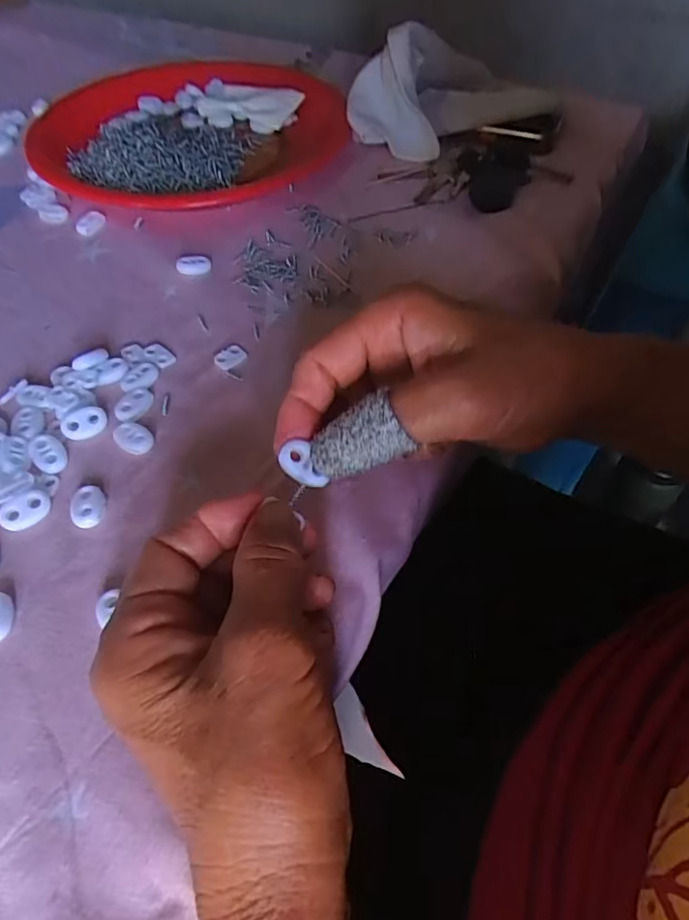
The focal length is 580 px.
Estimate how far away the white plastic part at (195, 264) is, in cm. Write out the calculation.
Opposite edges: (175, 265), (211, 265)
Physical size ≈ 2.4 cm
Apparent size = 211 - 175 = 36 px
Distance from the camera = focal length · physical size / apparent size = 580 · 2.4 / 36 = 38.7 cm
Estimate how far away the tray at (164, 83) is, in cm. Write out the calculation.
Opposite edges: (24, 135), (350, 135)
Physical size ≈ 27.1 cm
Apparent size = 350 - 24 = 326 px
Distance from the camera = focal length · physical size / apparent size = 580 · 27.1 / 326 = 48.2 cm
